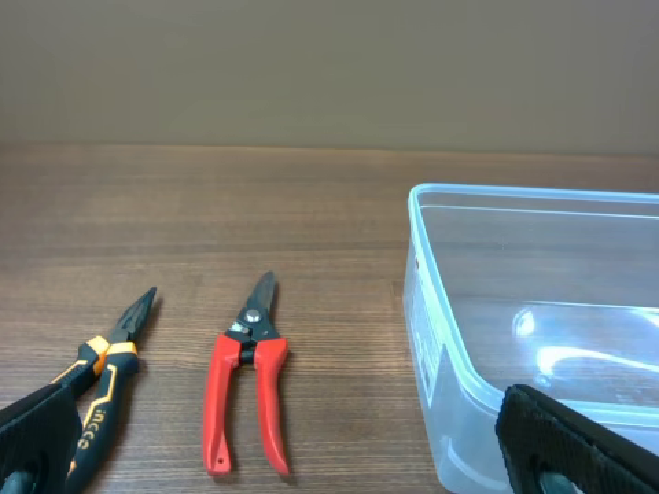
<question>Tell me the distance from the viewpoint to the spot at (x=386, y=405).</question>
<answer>I'd say 28.7 cm.</answer>
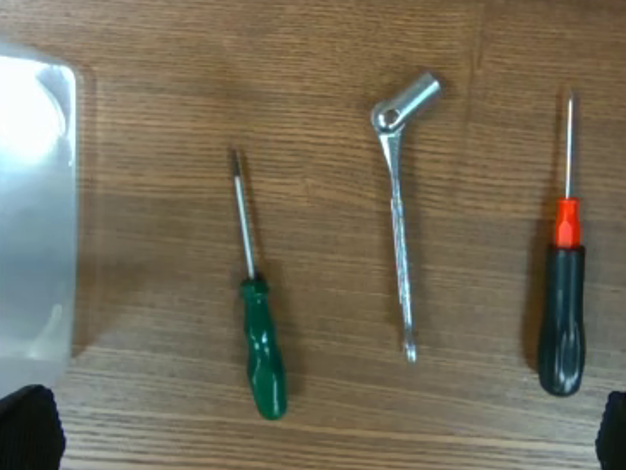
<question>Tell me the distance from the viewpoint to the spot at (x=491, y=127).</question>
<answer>I'd say 26.7 cm.</answer>
